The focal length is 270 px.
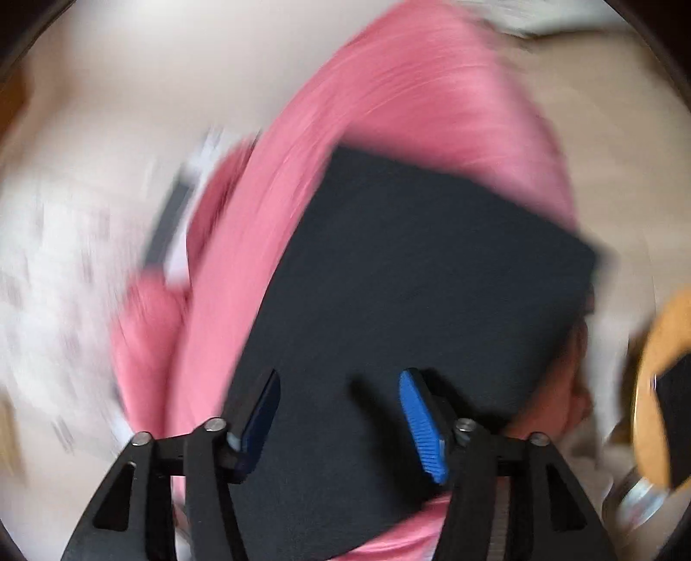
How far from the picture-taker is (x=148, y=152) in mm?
1500

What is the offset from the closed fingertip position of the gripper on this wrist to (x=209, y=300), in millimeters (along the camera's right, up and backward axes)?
(-356, 45, -514)

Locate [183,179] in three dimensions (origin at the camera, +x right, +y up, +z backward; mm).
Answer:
(-1248, 968, -1643)

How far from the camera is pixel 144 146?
1468mm

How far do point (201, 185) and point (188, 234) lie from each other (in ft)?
2.590

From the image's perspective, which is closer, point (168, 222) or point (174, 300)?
point (174, 300)

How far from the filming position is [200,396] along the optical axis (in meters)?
0.486

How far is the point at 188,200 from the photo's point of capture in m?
1.671

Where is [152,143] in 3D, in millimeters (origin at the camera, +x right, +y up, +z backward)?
(-1605, 1346, -1506)

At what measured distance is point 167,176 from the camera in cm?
159.6

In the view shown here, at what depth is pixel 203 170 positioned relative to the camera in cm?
172.1

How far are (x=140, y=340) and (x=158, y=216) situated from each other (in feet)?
3.624

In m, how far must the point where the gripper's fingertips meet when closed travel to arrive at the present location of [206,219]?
1.282

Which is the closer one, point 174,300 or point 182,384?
point 182,384

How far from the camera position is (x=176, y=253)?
5.298 feet

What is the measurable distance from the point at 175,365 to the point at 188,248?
630 millimetres

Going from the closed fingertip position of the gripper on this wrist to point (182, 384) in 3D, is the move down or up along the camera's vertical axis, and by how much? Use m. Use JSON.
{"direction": "down", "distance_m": 0.232}

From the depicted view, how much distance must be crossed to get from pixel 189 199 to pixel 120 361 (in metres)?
1.296

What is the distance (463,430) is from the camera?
71 mm

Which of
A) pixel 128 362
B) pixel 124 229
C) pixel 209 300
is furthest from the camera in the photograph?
pixel 124 229

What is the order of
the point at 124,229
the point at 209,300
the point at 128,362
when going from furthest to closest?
1. the point at 124,229
2. the point at 128,362
3. the point at 209,300

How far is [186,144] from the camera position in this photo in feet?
5.445

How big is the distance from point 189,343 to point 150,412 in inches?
20.93

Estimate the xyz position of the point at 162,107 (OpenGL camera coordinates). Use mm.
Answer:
(-1533, 1660, -1396)

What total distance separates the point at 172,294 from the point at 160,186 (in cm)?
121.3
